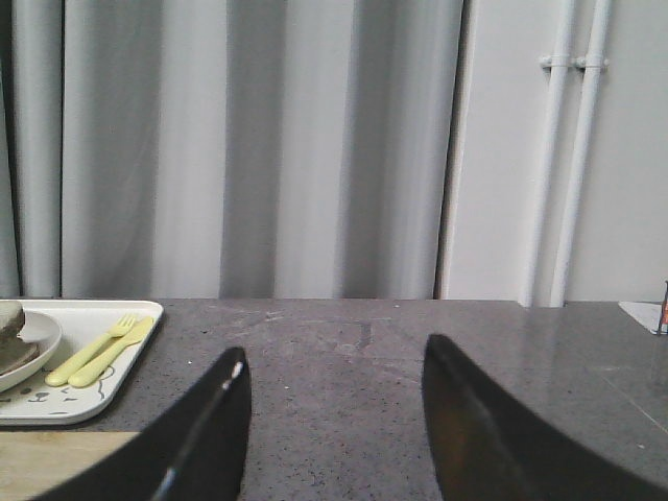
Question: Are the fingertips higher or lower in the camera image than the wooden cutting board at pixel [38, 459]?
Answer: Higher

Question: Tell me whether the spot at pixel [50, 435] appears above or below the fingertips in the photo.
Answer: Below

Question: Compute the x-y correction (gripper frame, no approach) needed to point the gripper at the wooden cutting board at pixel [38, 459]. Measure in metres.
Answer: Left 0.22 m, then down 0.21 m

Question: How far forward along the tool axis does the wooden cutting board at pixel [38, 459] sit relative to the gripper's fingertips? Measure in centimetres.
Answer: 20 cm

